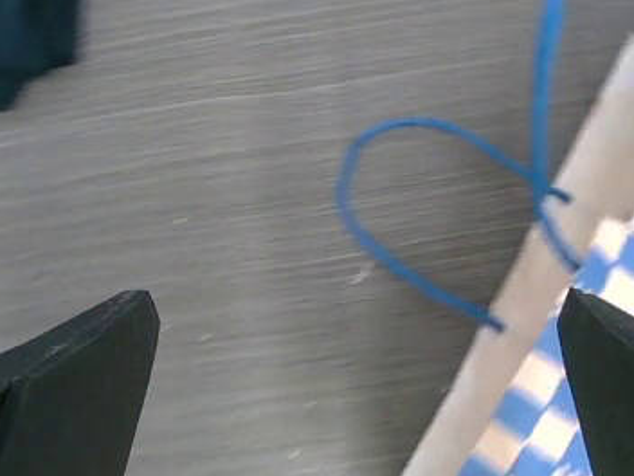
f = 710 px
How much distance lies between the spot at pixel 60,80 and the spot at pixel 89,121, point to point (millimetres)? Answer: About 31 mm.
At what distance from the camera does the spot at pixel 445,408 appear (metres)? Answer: About 0.350 m.
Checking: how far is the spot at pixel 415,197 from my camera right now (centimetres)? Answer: About 37.3 cm.
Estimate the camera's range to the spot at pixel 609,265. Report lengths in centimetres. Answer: About 21.0 cm.
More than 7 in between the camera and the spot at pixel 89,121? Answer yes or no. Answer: Yes.
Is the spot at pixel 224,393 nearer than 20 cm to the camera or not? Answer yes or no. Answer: No.
